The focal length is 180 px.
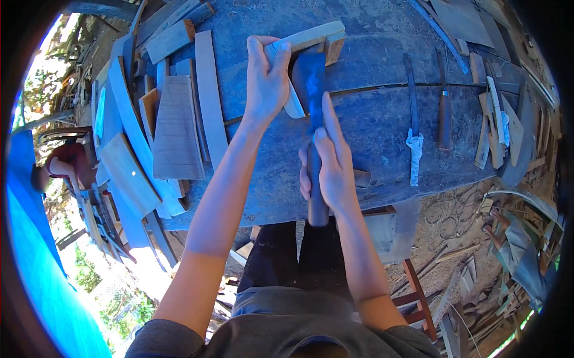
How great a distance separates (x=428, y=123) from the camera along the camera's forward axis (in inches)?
12.53

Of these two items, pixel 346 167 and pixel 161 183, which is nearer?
pixel 346 167

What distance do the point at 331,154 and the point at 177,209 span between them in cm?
44.6

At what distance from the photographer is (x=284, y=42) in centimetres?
19.7

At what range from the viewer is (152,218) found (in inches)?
20.05

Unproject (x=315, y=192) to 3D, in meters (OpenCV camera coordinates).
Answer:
(0.038, 0.019, 0.257)

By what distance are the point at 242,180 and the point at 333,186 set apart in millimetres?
118

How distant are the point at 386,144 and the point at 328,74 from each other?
194 mm

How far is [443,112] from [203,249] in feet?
1.750

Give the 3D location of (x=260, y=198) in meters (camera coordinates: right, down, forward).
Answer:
(-0.069, 0.047, 0.443)

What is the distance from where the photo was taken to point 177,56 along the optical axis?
0.348 meters

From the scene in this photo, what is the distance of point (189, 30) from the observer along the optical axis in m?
0.292

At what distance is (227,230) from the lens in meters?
0.241

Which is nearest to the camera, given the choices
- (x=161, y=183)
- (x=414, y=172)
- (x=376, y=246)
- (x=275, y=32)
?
(x=275, y=32)

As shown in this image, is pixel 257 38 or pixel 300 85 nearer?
pixel 257 38

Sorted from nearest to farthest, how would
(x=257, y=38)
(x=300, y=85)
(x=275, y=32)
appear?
(x=257, y=38) < (x=300, y=85) < (x=275, y=32)

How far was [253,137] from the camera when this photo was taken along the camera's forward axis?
0.749 ft

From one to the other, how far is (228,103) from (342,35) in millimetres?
286

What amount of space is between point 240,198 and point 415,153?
1.217 feet

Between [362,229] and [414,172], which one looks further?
[414,172]

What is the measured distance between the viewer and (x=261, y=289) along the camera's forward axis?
403mm

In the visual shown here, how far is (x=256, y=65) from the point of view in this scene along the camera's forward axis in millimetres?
196

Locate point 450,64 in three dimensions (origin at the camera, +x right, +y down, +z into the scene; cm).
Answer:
(40.3, -28.9, 24.9)
